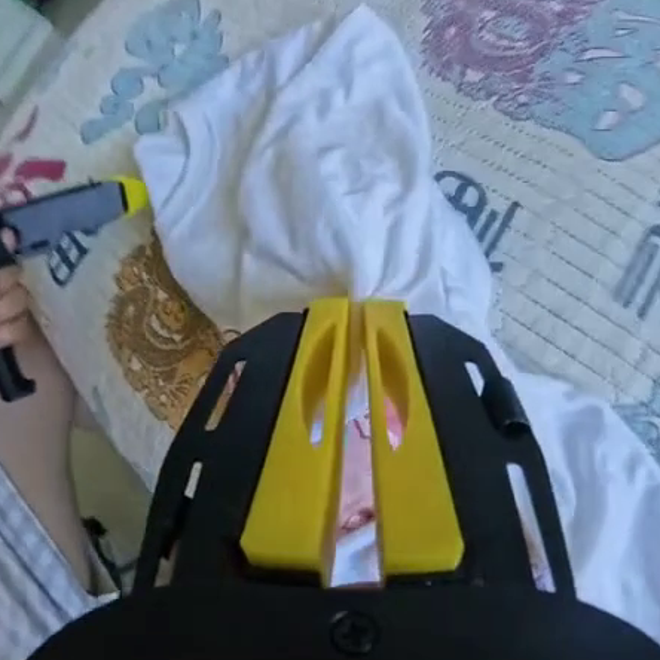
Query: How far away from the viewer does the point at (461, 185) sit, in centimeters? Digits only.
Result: 23.9
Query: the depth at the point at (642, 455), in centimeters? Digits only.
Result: 18.0
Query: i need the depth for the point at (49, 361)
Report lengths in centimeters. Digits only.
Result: 38.7
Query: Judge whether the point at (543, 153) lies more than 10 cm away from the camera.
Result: Yes
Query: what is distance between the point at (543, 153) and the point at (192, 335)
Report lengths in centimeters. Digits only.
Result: 27.2
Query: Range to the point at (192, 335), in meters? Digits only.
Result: 0.306
